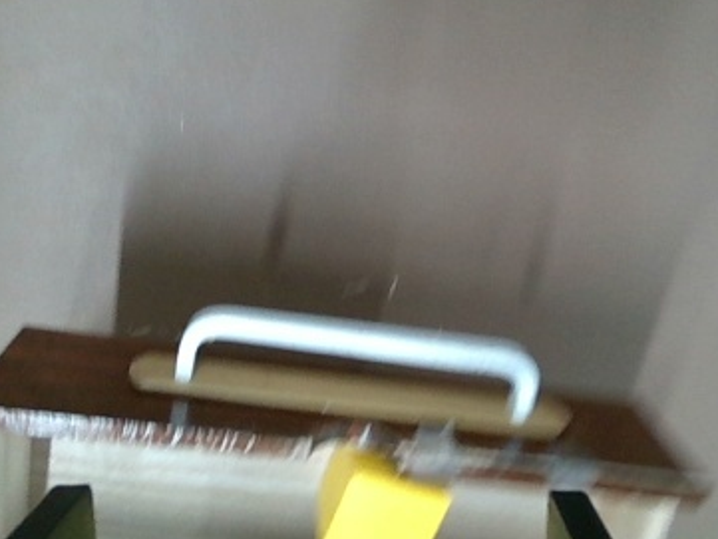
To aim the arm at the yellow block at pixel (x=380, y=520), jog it 13 mm right and 99 mm down.
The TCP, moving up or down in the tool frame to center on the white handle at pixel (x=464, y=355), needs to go 27 mm down.
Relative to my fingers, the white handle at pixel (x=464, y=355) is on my right.
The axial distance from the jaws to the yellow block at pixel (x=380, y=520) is 188 mm.
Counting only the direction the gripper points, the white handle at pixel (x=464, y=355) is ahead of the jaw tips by 214 mm.
